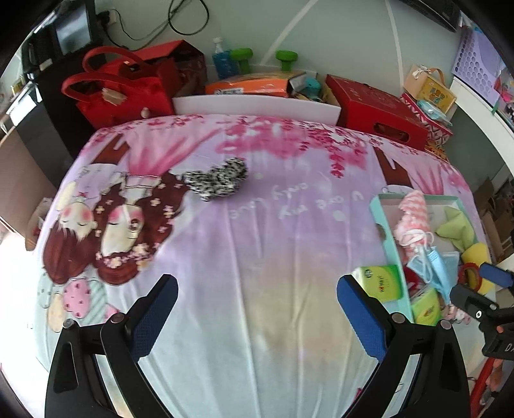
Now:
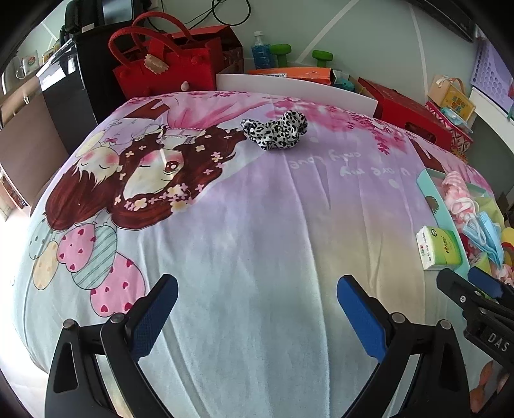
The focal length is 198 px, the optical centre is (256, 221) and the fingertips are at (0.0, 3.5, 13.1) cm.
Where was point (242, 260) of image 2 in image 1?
[190, 309]
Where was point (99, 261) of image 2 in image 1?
[96, 310]
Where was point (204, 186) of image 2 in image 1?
[159, 244]
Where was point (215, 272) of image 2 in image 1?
[173, 319]
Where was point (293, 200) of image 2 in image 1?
[229, 254]
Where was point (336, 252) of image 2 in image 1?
[262, 301]
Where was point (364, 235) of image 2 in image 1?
[292, 282]
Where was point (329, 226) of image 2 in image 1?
[259, 276]
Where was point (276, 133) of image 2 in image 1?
[215, 187]
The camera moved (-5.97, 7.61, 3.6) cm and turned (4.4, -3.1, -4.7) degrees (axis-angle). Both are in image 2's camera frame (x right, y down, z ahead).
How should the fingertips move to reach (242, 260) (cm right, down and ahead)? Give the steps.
Same point in image 1: (190, 309)
Lens distortion: too large to triangulate
Estimated depth ≈ 15.6 cm
Right of the camera = (x - centre x) * depth / focal length = (242 - 256) * 15.6 / 198 = -1.1 cm
Down from the camera = (y - centre y) * depth / focal length = (260 - 221) * 15.6 / 198 = 3.1 cm
Offset = (right, down, depth) - fingertips = (-1.1, 3.1, 15.6) - (0.0, 3.5, 13.1) = (-1.1, -0.4, 2.5) cm
Between the fingers? no
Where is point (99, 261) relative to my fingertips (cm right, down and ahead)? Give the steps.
Same point in image 1: (96, 310)
Lens distortion: too large to triangulate
Estimated depth ≈ 14.6 cm
Right of the camera ≈ -15.4 cm
Down from the camera ≈ 4.0 cm
Offset = (right, down, depth) - fingertips = (-15.4, 4.0, 14.6) - (0.0, 3.5, 13.1) = (-15.4, 0.5, 1.5) cm
Between the fingers? no
